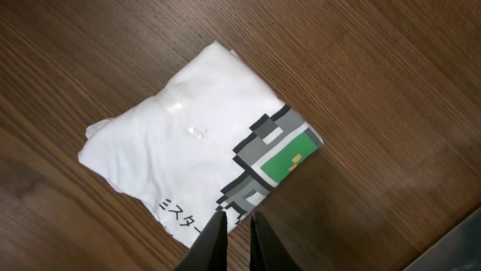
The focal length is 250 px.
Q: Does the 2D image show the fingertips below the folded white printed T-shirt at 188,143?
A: Yes.
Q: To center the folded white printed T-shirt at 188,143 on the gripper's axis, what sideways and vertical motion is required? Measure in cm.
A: Go 4.7 cm to the left and 3.0 cm down.
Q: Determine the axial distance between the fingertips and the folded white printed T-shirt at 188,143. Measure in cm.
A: Estimated 12.3 cm.
